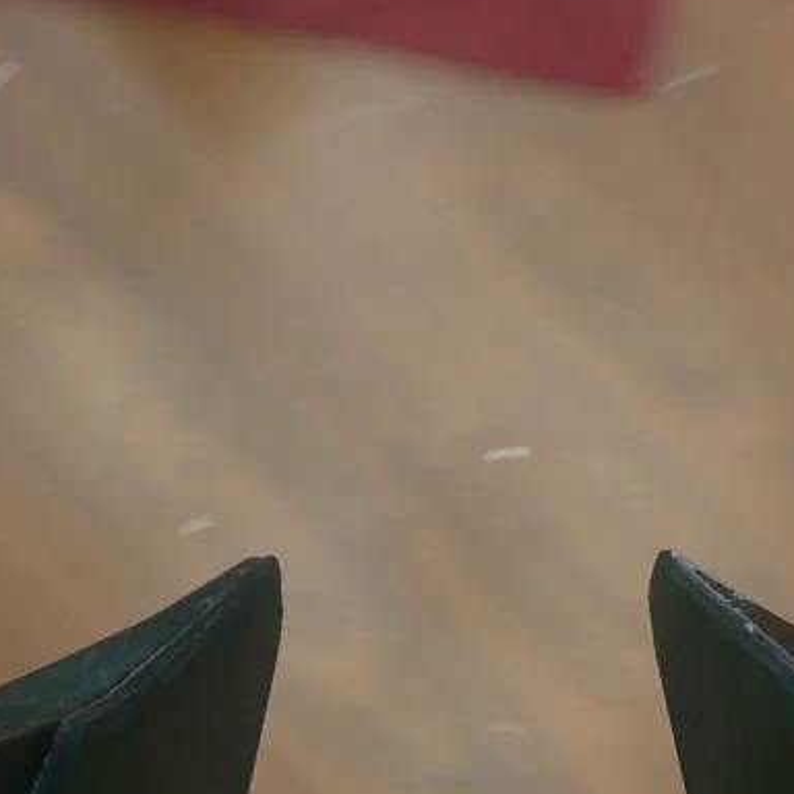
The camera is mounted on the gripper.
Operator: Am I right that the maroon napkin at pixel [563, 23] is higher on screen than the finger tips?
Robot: Yes.
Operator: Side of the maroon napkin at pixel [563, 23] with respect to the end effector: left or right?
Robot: Hmm, right.
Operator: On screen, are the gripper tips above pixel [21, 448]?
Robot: No.
